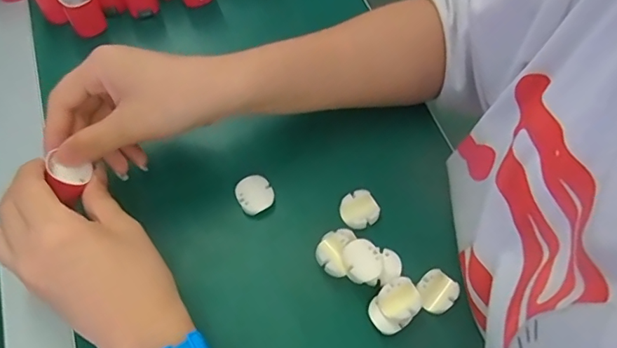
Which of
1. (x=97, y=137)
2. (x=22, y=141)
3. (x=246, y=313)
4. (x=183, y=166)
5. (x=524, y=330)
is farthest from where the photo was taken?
(x=22, y=141)

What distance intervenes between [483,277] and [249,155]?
7.45 inches

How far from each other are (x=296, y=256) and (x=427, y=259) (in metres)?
0.095

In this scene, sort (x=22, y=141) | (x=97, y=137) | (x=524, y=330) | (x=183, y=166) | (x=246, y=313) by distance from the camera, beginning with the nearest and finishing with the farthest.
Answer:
1. (x=524, y=330)
2. (x=97, y=137)
3. (x=246, y=313)
4. (x=183, y=166)
5. (x=22, y=141)

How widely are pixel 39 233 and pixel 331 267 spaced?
0.172 meters

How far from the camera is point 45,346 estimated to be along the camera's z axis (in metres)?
0.302

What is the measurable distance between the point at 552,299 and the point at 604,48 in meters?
0.120

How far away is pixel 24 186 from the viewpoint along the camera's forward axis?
0.270 meters

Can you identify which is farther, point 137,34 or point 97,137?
point 137,34

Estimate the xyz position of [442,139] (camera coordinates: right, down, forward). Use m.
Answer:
(0.107, -0.027, 0.395)

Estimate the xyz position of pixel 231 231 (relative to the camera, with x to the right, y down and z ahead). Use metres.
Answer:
(-0.055, 0.041, 0.353)

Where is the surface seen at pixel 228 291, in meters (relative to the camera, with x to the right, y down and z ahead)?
(-0.054, 0.080, 0.335)

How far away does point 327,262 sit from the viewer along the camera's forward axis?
32.6 centimetres

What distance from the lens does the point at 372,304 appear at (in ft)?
1.052

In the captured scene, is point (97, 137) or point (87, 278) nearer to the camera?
point (87, 278)

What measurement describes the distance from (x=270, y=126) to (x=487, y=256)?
0.626 ft

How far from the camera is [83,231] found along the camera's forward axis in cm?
25.9

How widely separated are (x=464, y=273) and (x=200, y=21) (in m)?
0.322

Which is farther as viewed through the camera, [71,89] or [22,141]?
[22,141]

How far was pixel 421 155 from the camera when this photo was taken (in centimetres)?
39.0

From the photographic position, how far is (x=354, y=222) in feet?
1.152

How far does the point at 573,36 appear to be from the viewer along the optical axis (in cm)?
25.9

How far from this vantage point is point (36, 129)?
16.41 inches
